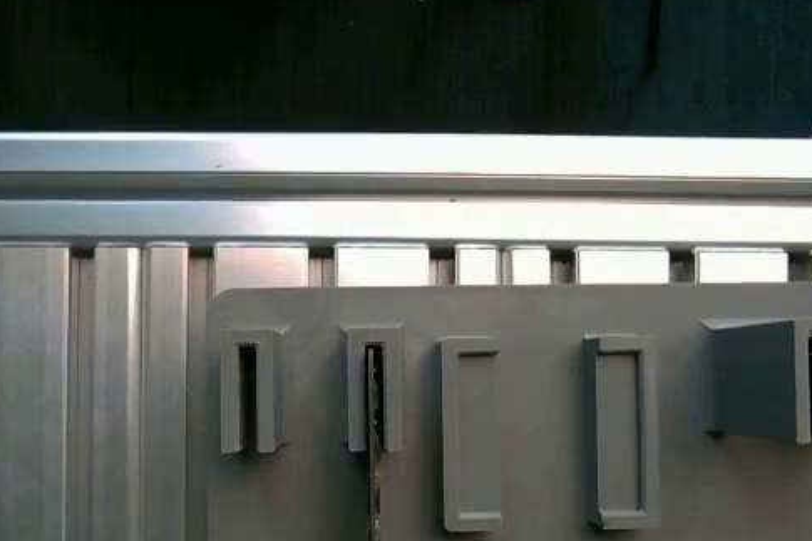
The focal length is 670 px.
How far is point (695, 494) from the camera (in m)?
0.209
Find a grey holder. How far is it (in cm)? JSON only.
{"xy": [796, 379], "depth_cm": 17.1}
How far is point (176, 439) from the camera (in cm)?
21.5
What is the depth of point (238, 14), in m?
1.054
